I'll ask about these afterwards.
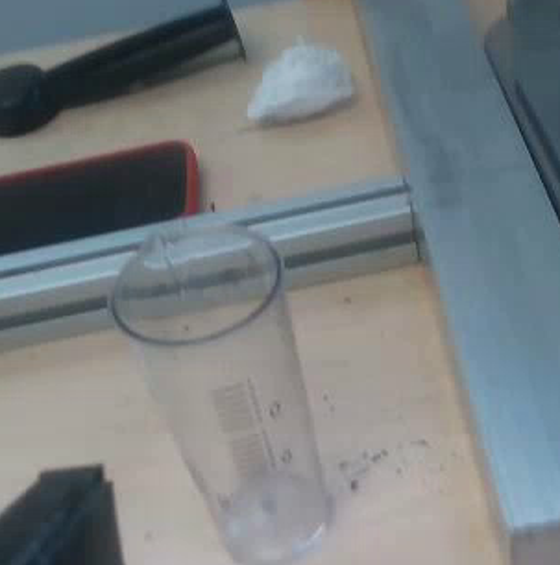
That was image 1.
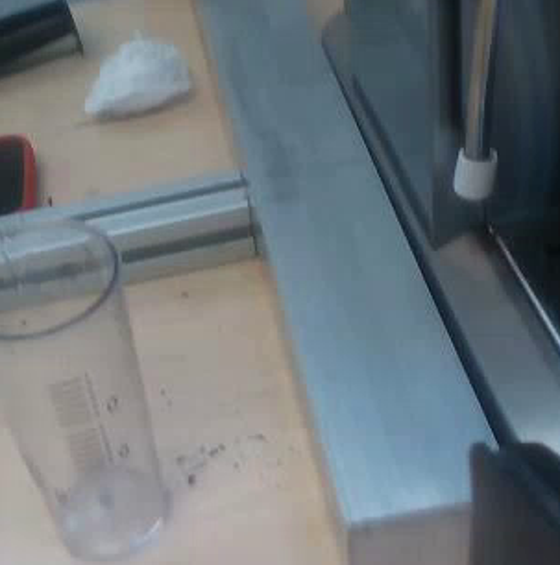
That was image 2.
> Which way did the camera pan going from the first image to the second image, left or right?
Right
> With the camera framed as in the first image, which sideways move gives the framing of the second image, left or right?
Right
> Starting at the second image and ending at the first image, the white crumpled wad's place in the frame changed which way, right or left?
Right
